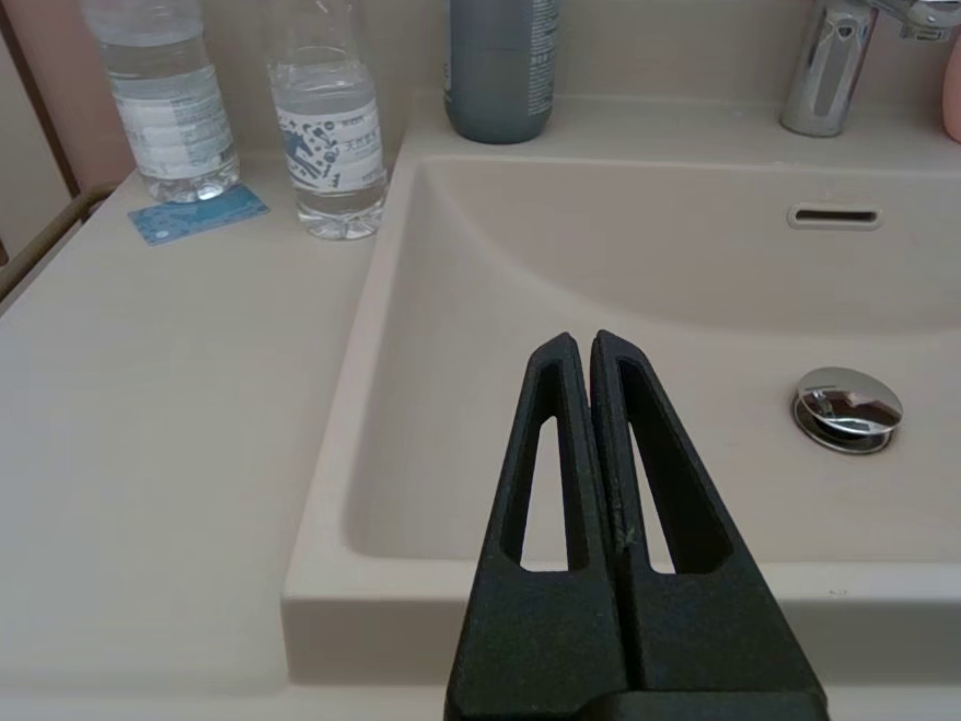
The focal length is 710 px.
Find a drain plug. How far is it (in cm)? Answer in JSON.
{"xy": [848, 410], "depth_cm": 45.2}
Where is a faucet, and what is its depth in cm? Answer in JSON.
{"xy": [848, 27], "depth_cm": 45.8}
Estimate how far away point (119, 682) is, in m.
0.255
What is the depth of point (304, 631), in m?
0.228
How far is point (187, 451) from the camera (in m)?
0.333
